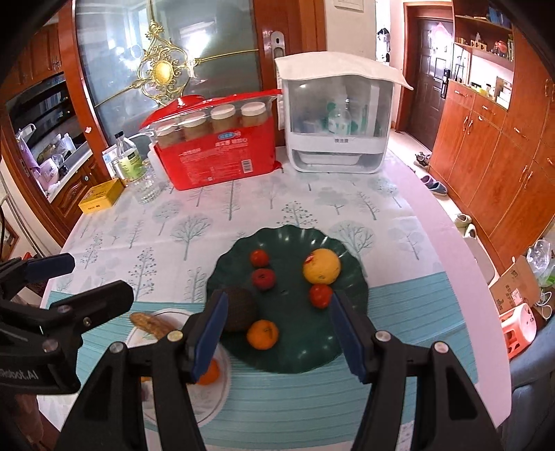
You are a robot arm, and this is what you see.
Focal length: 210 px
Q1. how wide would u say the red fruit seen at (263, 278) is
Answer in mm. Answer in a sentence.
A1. A gripper closing on the red fruit seen at (263, 278) needs an opening of about 35 millimetres.

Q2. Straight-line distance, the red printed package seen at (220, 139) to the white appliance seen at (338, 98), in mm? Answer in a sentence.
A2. The segment joining the red printed package seen at (220, 139) and the white appliance seen at (338, 98) has a length of 280 millimetres.

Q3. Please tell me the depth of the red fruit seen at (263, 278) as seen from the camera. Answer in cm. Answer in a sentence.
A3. Looking through the camera, the red fruit seen at (263, 278) is about 30.5 centimetres away.

